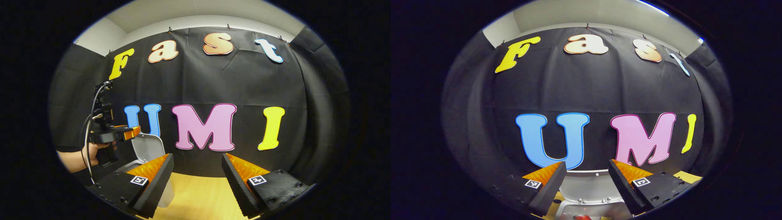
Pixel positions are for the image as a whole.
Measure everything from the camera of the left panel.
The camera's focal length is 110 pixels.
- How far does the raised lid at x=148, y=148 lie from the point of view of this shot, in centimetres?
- 40.0 cm
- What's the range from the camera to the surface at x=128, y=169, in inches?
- 12.9 in
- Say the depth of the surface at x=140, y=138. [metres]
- 0.405 m
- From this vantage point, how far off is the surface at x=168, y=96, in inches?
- 25.2 in
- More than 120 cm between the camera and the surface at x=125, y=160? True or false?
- False
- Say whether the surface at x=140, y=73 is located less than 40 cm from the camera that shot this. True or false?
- False
